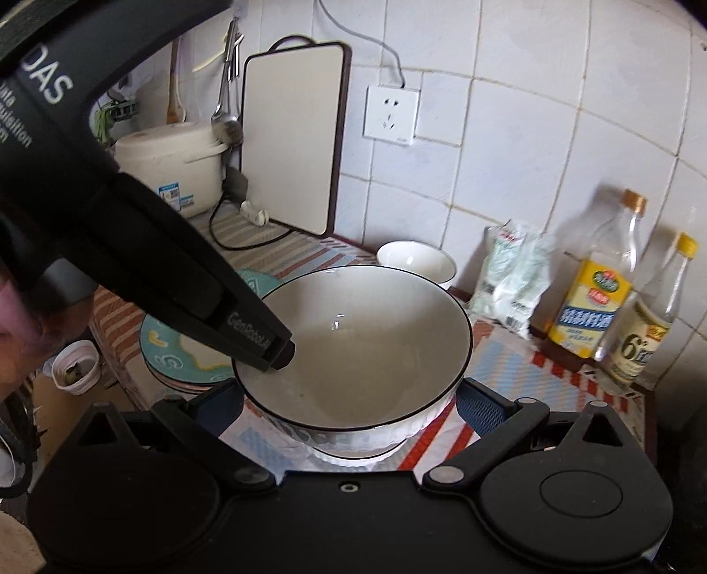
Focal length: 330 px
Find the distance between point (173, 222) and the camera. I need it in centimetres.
It's roughly 7 centimetres from the lens.

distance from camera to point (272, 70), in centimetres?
About 51 centimetres.

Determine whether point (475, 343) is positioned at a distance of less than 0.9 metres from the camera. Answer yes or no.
Yes.

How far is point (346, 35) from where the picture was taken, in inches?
It's about 16 inches away.

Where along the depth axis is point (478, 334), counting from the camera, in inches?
I'd estimate 17 inches.

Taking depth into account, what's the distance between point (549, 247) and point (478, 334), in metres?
I'd say 0.16 metres.

